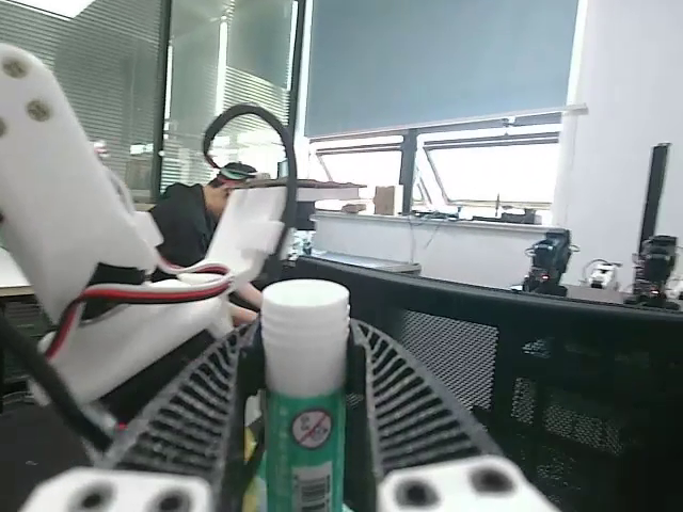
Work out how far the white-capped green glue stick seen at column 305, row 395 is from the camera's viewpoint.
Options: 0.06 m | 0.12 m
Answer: 0.12 m
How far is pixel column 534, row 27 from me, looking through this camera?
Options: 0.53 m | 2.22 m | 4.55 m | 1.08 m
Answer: 2.22 m
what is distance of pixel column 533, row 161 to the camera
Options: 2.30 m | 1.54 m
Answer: 2.30 m
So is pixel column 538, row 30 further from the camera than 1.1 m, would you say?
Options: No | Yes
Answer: Yes
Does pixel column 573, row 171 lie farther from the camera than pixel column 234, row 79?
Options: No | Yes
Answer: No
